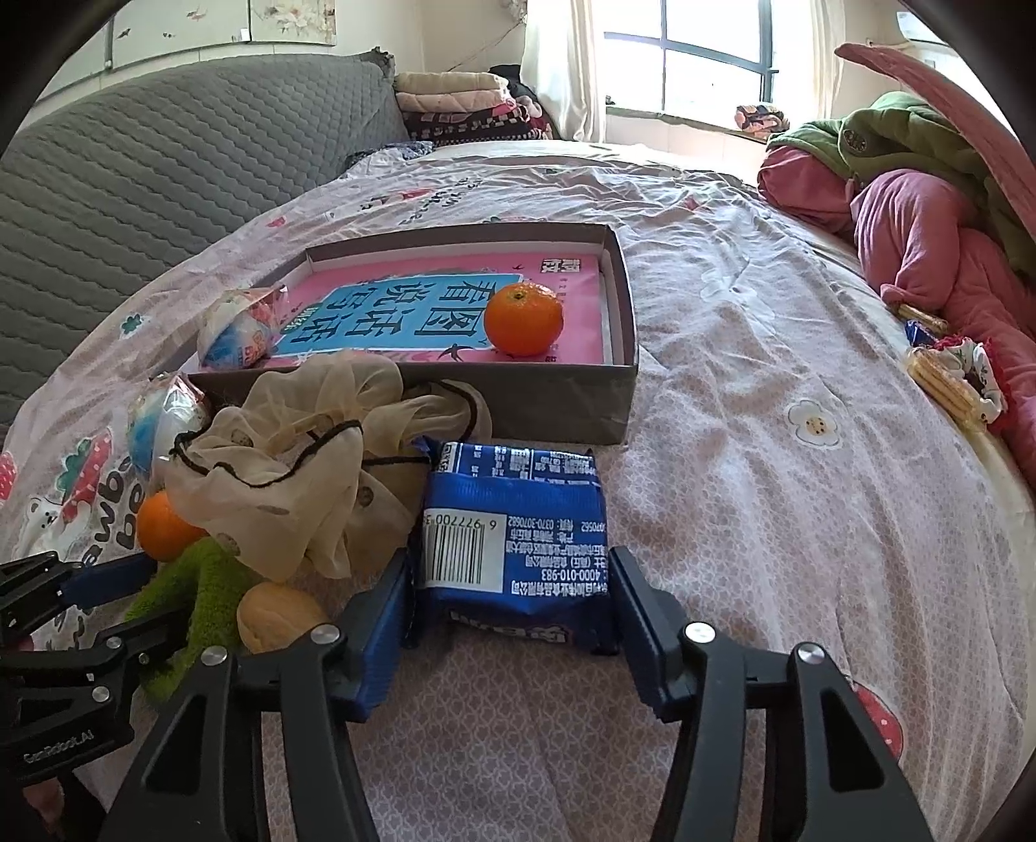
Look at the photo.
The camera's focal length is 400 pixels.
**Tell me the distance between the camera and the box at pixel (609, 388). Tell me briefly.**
Maybe 14.5 centimeters.

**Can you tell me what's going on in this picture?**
A black gripper is holding a blue packet over a bed with a patterned sheet, near a shallow open box with an orange fruit in it and a few other small items.

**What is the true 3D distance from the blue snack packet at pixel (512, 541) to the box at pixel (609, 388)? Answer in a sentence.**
The distance is about 7.3 centimeters.

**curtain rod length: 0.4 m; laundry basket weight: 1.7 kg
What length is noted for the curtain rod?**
0.4 m

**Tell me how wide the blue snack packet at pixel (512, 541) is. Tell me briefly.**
Somewhere near 5.1 centimeters.

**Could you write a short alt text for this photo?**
A gripper holds a blue packet above a bed scattered with small objects and an open box.

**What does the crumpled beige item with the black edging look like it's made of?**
Thin, sheer fabric

